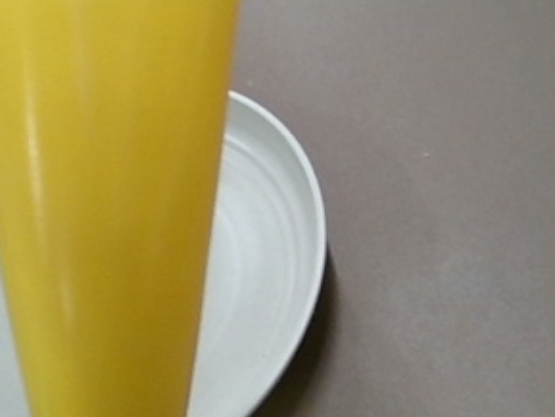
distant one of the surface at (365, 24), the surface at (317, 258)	the surface at (365, 24)
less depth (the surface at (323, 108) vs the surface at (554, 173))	the surface at (554, 173)
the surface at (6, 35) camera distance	8.0 cm
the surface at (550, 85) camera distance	33.0 cm
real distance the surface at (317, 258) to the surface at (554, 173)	10.3 cm
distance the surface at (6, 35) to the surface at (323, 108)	27.9 cm
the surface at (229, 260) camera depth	30.1 cm
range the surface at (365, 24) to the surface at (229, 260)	15.3 cm
